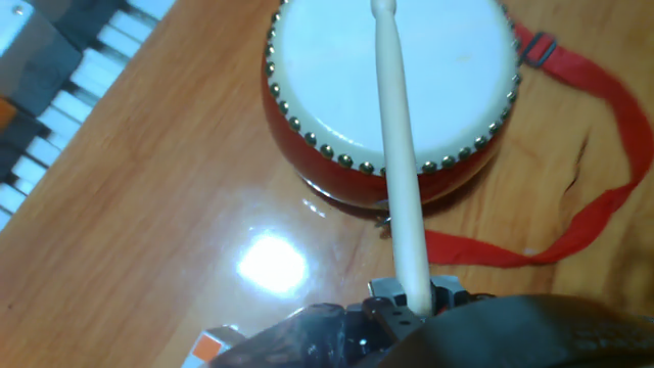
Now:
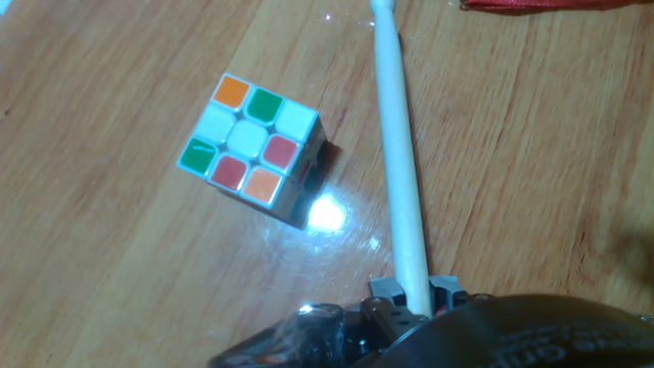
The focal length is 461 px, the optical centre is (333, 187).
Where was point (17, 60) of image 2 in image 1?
[23, 258]
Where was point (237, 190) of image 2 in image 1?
out of view
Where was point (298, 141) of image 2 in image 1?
out of view
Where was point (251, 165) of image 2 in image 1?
out of view
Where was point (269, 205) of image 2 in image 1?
out of view
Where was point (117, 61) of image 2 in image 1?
[111, 270]
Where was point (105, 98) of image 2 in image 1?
[98, 303]
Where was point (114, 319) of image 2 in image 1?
out of view
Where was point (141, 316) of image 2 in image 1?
out of view
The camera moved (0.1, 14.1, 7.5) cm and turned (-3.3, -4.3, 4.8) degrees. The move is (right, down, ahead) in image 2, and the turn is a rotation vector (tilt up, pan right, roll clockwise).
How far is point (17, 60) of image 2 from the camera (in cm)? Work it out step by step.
Match in image 1: (23, 258)
Lens distortion: small
With the camera's turn undone = (23, 258) rotated by (3.3, 4.3, -4.8) degrees = (79, 251)
Shift in y = 251 - 60 = 191 px
Pixels from centre = 251 - 187 = 64 px
Depth = (focal length × move down - pixels from centre × move ahead) / shift = (461 × 14.1 - 64 × 7.5) / 191 = (6500.1 - 480) / 191 = 6020.1 / 191 = 31.5 cm
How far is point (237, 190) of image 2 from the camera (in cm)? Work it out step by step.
Match in image 1: out of view, so can't triangulate
Depth ≈ 22.7 cm
